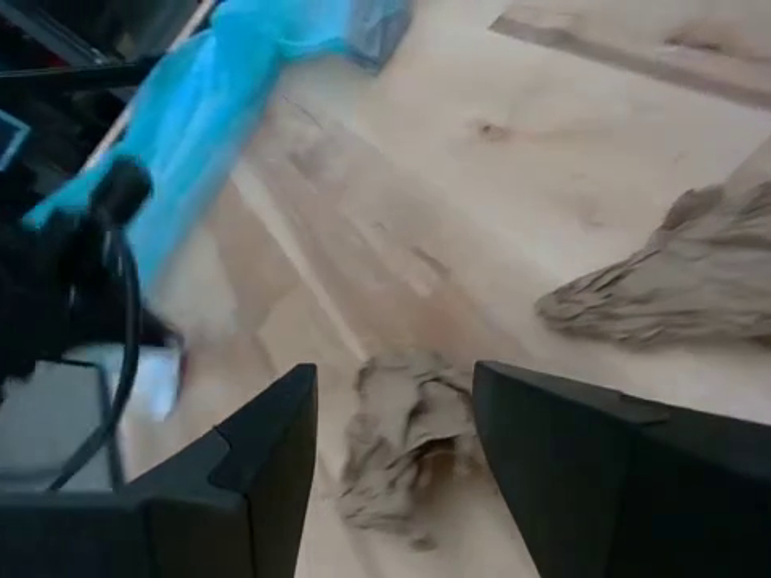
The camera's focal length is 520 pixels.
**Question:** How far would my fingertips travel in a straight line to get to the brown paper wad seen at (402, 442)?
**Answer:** I'd put it at 9.2 cm.

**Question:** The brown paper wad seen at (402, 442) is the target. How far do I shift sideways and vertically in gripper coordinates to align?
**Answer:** Shift 1.0 cm to the right and 6.4 cm down.

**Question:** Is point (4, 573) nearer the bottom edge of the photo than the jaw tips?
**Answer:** Yes.

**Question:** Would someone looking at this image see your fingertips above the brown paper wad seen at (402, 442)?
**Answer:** Yes.

